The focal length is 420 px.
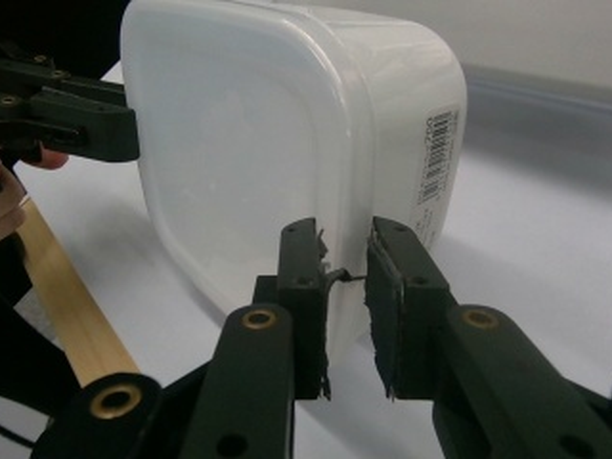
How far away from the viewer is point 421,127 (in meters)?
0.116

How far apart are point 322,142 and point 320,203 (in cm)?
1.8

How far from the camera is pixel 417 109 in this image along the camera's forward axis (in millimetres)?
113

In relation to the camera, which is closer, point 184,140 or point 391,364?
point 391,364

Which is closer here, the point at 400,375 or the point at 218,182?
the point at 400,375

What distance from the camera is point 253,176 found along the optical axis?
145mm

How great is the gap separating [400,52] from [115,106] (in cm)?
11.6

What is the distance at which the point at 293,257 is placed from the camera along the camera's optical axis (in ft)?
0.282

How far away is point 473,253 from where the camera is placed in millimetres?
185

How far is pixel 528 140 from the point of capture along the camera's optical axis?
0.659ft

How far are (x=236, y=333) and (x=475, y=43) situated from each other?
0.227 metres

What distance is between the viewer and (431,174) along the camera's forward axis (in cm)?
13.4

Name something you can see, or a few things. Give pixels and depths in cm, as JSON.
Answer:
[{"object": "barcode label", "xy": [435, 155], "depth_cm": 13.0}]

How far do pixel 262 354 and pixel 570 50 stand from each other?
0.219 metres

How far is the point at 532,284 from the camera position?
0.553 ft

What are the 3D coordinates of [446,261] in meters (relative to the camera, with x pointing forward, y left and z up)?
(0.189, -0.064, -0.014)

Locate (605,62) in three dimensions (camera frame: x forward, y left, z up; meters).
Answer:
(0.187, -0.136, 0.076)

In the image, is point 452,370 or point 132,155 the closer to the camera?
point 452,370
